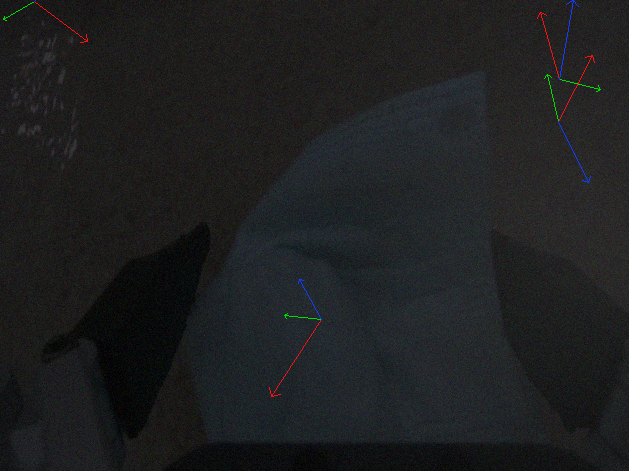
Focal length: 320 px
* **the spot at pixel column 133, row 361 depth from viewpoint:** 77 mm
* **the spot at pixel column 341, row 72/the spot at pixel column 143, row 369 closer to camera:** The spot at pixel column 143, row 369
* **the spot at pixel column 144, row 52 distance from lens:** 166 mm
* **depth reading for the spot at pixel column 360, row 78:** 153 mm
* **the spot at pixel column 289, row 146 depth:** 148 mm
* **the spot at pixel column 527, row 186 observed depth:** 129 mm
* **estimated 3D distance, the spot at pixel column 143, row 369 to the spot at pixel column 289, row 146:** 93 mm
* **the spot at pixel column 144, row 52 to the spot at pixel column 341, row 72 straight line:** 104 mm
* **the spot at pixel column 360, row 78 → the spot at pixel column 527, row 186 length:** 81 mm
